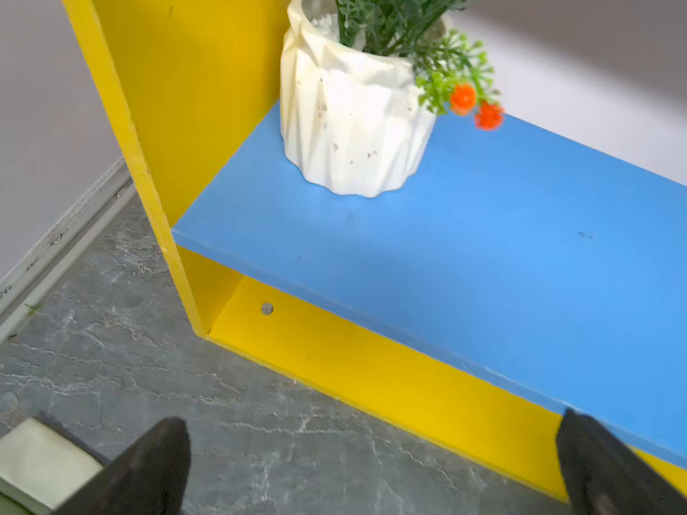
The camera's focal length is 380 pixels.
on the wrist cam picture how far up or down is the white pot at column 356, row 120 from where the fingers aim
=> 1.8 inches up
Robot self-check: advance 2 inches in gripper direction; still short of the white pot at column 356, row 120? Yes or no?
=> yes
